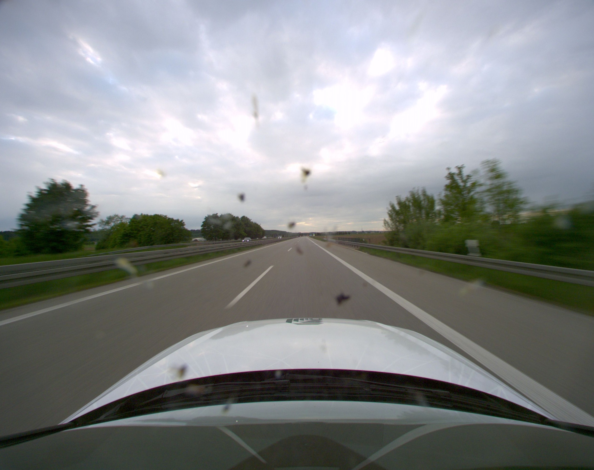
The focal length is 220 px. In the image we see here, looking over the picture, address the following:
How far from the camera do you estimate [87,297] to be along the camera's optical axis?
5.76 metres

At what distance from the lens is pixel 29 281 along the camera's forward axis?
18.6 feet

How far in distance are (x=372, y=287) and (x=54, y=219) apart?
36007mm

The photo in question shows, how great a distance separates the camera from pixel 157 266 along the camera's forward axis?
10661 mm

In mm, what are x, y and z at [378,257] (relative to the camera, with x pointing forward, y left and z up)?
(15341, -5355, -1621)

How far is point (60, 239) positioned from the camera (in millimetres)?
26459

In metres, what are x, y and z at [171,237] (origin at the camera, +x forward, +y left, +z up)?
(52.03, 30.32, -0.93)

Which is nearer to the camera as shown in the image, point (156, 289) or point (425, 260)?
point (156, 289)

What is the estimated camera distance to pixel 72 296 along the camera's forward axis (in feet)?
19.5

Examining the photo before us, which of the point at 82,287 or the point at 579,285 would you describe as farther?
the point at 82,287

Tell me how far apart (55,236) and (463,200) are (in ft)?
152

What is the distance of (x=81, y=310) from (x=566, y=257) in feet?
42.0

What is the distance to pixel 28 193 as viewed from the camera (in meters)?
25.6

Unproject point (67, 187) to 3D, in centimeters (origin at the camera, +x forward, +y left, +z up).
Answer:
(2739, 2877, 557)

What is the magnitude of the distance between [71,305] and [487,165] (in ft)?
54.0

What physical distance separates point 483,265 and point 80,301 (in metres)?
11.3

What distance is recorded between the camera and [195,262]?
13.3 meters

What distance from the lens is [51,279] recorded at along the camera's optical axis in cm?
617

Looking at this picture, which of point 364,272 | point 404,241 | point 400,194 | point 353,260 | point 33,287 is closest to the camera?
point 33,287

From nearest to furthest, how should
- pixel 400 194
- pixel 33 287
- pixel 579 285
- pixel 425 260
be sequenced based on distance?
1. pixel 579 285
2. pixel 33 287
3. pixel 425 260
4. pixel 400 194

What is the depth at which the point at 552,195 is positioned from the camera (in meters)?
8.33

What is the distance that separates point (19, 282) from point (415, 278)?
11.2 m
